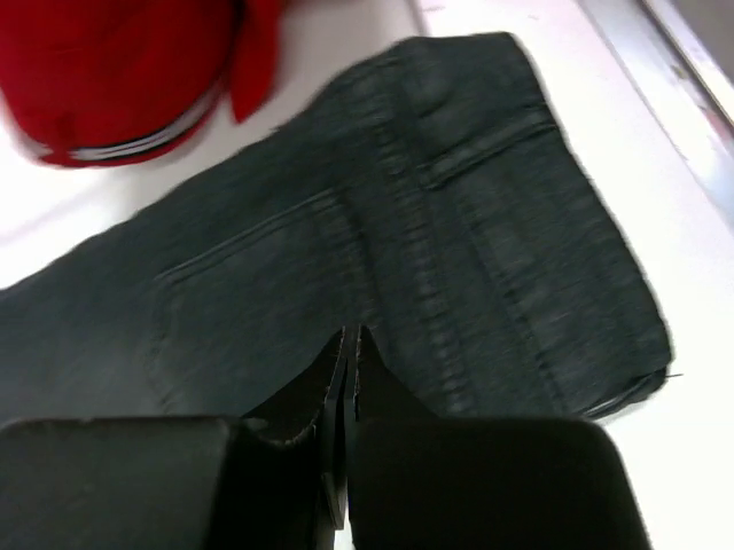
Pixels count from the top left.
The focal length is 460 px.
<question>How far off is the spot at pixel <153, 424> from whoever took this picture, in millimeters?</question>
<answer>Around 34 mm</answer>
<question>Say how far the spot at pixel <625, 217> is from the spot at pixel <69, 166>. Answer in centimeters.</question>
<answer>Around 30.1 cm</answer>
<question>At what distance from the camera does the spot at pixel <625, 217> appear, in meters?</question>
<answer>Around 0.232 m</answer>
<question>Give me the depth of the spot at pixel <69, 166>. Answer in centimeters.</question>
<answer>Around 24.9 cm</answer>
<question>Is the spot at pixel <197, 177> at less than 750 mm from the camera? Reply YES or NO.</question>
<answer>YES</answer>
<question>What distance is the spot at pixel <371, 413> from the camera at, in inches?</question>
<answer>Around 3.1 in</answer>
